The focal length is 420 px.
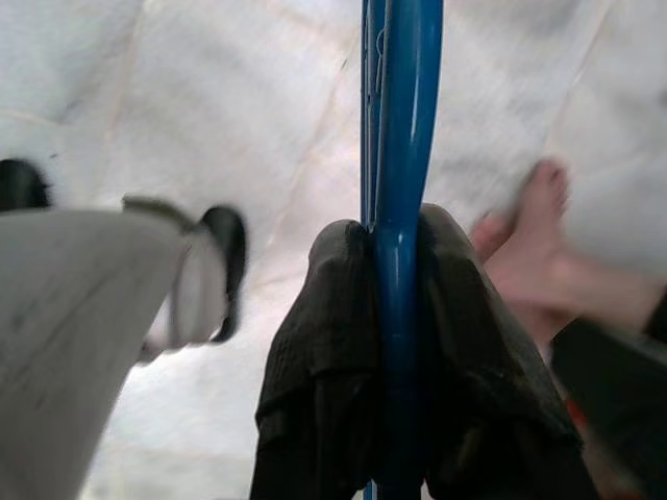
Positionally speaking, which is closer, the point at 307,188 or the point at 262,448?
the point at 262,448

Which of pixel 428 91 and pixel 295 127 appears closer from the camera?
pixel 428 91

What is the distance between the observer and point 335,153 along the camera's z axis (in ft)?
1.92

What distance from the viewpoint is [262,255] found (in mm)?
599

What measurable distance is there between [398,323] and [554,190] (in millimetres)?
628

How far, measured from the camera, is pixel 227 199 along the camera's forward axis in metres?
0.58

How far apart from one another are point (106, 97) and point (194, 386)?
0.42 meters

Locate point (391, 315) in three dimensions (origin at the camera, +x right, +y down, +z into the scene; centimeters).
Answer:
(1.0, 1.1, 6.8)

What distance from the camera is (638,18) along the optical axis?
586mm

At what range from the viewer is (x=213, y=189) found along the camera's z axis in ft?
1.89

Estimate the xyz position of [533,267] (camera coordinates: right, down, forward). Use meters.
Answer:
(0.269, 0.030, 0.562)

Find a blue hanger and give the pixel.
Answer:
[401,124]

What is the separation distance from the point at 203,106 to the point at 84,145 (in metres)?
0.16

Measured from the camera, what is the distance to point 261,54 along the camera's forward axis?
0.55m

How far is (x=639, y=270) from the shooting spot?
0.71m

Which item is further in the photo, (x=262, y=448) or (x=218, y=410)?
(x=218, y=410)

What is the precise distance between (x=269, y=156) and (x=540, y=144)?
39.2 centimetres

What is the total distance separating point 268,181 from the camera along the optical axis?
58.2 centimetres
